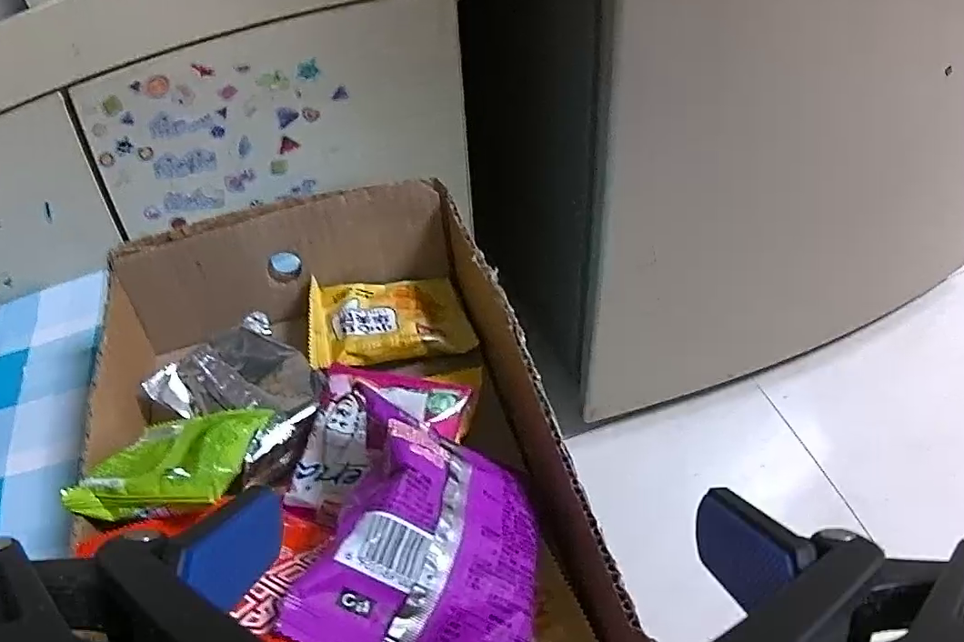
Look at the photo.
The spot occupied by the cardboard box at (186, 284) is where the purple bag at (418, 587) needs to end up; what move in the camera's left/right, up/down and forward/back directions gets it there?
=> 144 mm left, 107 mm up and 146 mm forward.
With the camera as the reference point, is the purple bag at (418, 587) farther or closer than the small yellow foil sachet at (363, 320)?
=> Closer.
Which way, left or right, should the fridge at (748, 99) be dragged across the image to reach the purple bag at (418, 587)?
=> Left.
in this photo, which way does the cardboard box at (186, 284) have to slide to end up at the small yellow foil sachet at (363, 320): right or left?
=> Right.
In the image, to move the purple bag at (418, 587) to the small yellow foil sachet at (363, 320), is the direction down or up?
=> Up.
